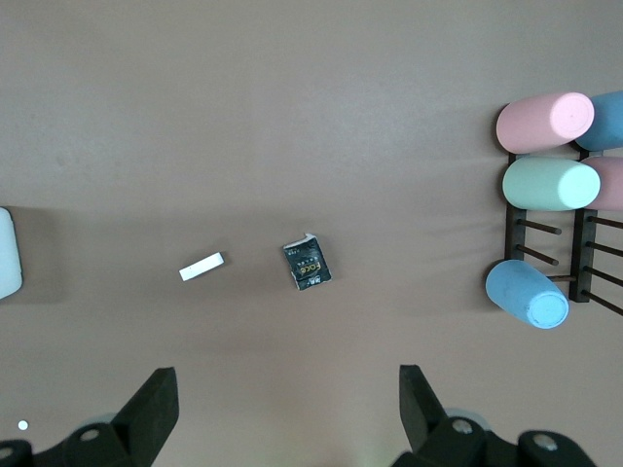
**So which is further, the point at [439, 449] or the point at [31, 382]?**
The point at [31, 382].

**So which is further, the point at [384, 63] or the point at [96, 379]?**
The point at [96, 379].

**Compute the depth of the point at [571, 260] in camera coordinates. [centimeters]**
59.3 cm.

**Find out if the point at [447, 338] is farther than 100 cm from the camera
Answer yes or no.**
No.

